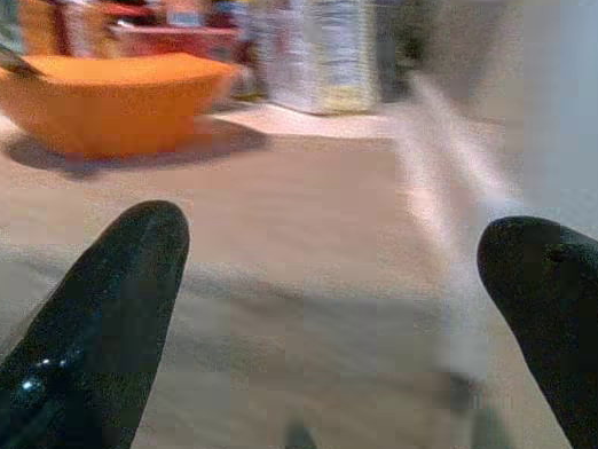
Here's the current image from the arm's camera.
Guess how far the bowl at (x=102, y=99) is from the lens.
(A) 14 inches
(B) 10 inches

(B)

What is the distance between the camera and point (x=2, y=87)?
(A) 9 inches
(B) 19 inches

(A)

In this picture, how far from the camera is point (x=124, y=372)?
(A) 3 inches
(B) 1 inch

(A)

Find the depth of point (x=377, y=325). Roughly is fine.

6 inches

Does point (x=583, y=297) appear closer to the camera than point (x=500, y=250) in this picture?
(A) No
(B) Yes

(B)

